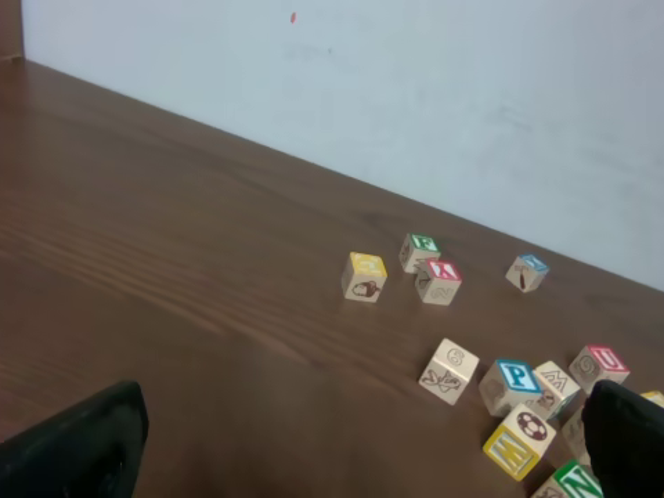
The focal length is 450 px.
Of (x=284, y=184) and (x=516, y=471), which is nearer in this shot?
(x=516, y=471)

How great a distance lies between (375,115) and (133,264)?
13.73 inches

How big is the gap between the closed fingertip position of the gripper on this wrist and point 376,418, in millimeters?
217

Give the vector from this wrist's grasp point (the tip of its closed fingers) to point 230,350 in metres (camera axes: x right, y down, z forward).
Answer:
(-0.074, 0.035, 0.216)

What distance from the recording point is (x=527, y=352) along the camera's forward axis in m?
0.40

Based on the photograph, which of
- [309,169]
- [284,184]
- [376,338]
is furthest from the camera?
[309,169]

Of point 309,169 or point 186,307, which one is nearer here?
point 186,307

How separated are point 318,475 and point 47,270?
0.23 metres

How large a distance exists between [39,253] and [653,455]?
0.38m

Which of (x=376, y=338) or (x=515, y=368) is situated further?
(x=376, y=338)

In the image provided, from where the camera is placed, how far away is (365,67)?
54.3cm

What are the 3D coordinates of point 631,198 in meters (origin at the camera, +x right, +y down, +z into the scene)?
(0.384, -0.065, 0.548)

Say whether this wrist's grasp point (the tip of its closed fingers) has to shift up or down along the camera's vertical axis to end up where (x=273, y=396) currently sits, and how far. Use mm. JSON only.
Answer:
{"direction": "down", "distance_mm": 60}

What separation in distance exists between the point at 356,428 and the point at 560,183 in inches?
17.23

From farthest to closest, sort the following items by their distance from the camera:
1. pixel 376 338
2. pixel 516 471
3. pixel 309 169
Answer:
pixel 309 169, pixel 376 338, pixel 516 471

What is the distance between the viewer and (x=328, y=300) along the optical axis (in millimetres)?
385

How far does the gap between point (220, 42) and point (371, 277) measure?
37.8 centimetres

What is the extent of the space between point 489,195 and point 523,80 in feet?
0.49

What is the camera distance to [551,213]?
1.904ft

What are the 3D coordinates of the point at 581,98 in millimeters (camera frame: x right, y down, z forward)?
(293, -176, 505)

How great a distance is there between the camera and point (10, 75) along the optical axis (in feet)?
1.90

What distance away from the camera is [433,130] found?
56.1cm

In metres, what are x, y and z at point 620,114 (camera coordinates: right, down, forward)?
(0.340, -0.159, 0.504)

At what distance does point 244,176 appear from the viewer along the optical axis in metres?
0.53

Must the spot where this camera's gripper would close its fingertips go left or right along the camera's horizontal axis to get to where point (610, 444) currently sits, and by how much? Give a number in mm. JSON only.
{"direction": "right", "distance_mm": 49}

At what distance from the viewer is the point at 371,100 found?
22.06 inches

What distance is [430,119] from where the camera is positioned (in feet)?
1.82
